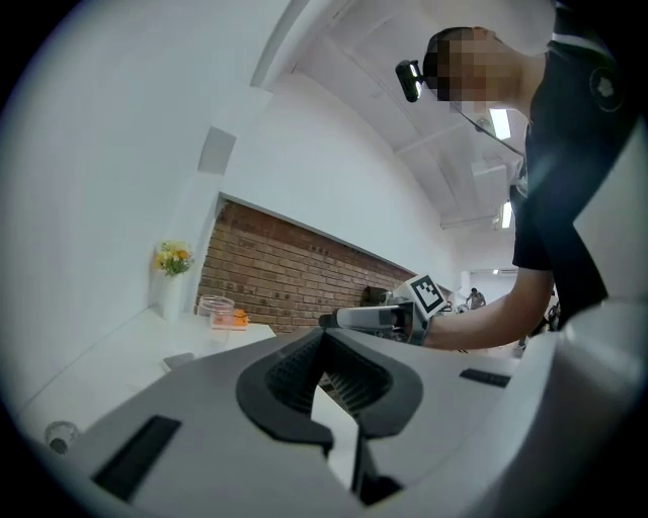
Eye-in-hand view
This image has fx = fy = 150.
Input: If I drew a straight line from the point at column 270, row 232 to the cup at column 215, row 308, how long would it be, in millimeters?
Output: Roughly 826 millimeters in a straight line.
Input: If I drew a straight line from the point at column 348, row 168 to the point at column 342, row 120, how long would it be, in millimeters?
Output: Roughly 611 millimeters in a straight line.
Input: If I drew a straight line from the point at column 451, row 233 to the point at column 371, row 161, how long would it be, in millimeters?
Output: Roughly 3648 millimeters in a straight line.
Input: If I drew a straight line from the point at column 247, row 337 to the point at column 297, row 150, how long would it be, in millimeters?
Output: Roughly 1193 millimeters in a straight line.
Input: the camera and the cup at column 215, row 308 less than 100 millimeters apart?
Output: no
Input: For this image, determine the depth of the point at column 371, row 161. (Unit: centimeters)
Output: I'd say 146.3 centimeters.
